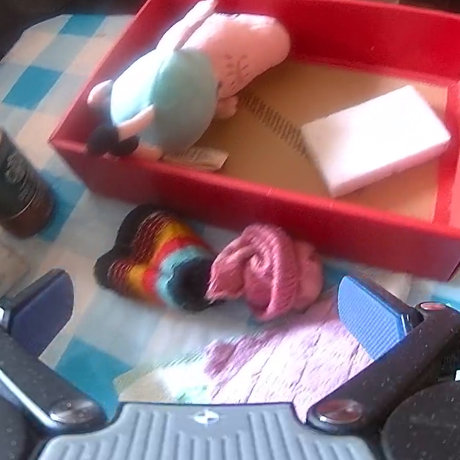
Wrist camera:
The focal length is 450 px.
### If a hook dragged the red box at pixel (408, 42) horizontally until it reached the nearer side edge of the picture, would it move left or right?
Right.

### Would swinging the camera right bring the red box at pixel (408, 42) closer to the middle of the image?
Yes.

